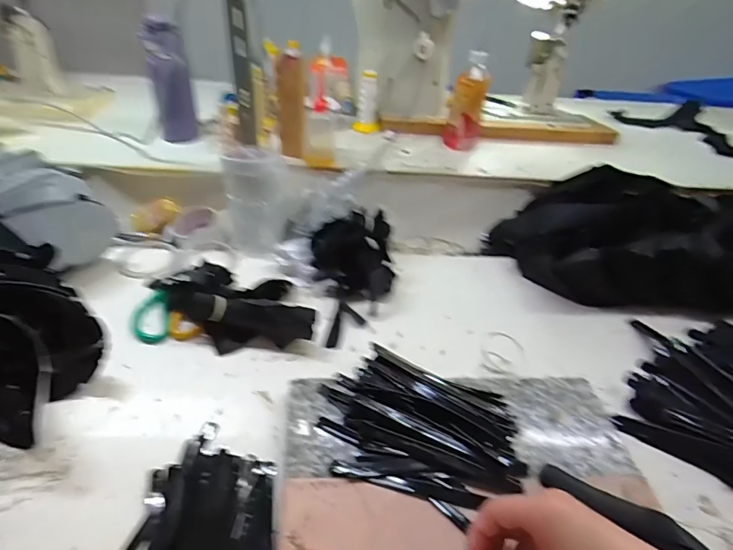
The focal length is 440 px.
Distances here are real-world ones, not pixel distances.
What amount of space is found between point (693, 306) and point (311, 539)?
0.66 metres

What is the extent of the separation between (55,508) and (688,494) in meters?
0.66

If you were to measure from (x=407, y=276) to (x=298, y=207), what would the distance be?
0.22 meters

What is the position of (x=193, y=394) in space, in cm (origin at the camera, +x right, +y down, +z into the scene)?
(-21.5, 14.8, 53.4)

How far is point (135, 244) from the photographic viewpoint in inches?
30.11

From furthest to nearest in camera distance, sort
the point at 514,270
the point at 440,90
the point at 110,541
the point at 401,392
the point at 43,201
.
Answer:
the point at 440,90, the point at 514,270, the point at 43,201, the point at 401,392, the point at 110,541

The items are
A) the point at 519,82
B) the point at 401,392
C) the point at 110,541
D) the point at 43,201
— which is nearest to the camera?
the point at 110,541

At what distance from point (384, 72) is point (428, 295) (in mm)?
550

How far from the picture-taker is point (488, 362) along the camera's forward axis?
0.62 m

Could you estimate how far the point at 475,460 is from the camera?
1.510 feet

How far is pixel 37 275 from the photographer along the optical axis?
555 mm

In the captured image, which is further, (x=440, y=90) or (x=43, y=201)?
(x=440, y=90)

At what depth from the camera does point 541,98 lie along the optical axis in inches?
41.86

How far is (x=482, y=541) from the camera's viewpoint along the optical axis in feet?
1.07

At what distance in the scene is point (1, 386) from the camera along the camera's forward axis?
47.7 cm

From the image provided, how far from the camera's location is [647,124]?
3.763 ft

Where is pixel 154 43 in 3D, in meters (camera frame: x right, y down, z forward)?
(-0.399, -0.435, 0.808)

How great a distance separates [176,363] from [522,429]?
43.4 cm

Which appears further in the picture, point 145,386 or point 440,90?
point 440,90

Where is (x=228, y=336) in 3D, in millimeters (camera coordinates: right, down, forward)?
(-190, 85, 594)

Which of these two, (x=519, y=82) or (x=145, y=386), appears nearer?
(x=145, y=386)

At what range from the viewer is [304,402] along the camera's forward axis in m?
0.51

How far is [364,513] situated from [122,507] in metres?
0.24
